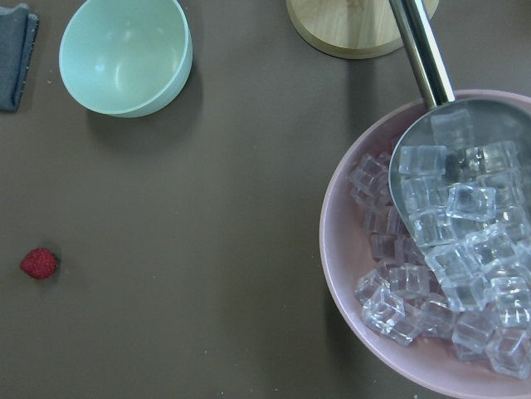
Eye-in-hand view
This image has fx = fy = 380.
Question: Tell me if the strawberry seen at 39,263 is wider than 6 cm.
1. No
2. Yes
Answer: 1

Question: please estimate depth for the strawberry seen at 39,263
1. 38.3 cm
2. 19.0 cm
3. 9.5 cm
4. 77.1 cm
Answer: 1

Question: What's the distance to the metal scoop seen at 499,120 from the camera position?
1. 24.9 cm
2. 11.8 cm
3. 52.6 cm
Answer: 1

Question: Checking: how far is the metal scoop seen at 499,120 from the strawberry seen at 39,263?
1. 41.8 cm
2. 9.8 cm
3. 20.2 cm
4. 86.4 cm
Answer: 1

